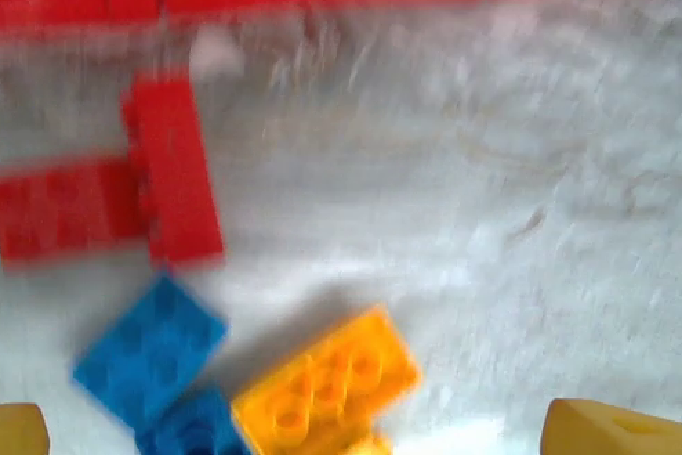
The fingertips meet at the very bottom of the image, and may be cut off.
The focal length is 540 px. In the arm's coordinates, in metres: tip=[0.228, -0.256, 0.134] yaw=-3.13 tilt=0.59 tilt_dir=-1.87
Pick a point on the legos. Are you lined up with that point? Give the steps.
Legos: at (322, 383)
Where the gripper would land: (231, 355)
Error right in the image ≈ 0.030 m
Error up in the image ≈ -0.008 m
Image right, in the arm's axes = (cos(yaw), sin(yaw)) = (cos(-3.13), sin(-3.13)) = (-1.000, -0.012)
Image up, in the arm's axes = (-sin(yaw), cos(yaw)) = (0.012, -1.000)
Move = error right * image right + error up * image up = 0.030 * (-1.000, -0.012) + (-0.008) * (0.012, -1.000) = (-0.030, 0.008) m
Target = tip + move = (0.228, -0.256) + (-0.030, 0.008) = (0.198, -0.248) m
Distance to move = sqrt((-0.030)^2 + 0.008^2) = 0.031 m
Lined up (within 0.02 m)? 0.031 >= 0.02, so no
